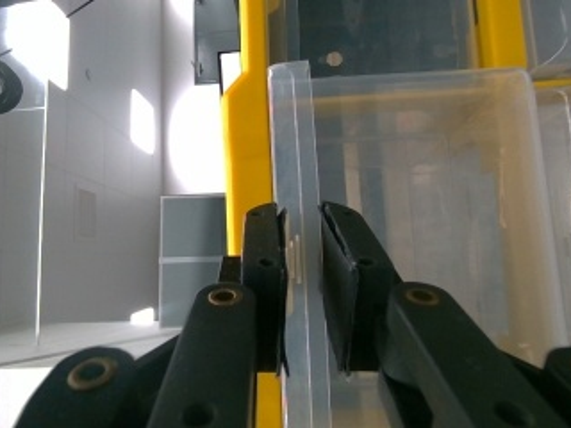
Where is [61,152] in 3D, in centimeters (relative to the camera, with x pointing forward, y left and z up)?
(249.1, 150.1, 41.3)

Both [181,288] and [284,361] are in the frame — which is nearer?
[284,361]

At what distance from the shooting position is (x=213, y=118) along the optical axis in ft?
12.653

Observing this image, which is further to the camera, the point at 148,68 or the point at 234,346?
the point at 148,68

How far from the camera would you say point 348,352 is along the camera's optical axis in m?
0.083

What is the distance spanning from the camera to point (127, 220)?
3.186 m

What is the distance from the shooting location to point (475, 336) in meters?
0.064

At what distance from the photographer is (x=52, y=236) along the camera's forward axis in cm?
234.0

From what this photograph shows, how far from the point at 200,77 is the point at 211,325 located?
170.86 inches

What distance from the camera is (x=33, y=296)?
6.735ft

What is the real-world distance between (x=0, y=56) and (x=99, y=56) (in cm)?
177.5

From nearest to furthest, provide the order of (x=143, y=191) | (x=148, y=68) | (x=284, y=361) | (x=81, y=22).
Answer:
(x=284, y=361), (x=81, y=22), (x=143, y=191), (x=148, y=68)

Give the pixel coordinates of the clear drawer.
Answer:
(416, 205)

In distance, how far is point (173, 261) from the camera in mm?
2029

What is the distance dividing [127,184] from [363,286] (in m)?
3.451

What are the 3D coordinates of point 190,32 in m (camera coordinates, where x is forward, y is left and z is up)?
(4.045, 1.017, 1.925)

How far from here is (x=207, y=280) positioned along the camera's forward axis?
1989 millimetres

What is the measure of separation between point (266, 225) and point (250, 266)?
0.051ft
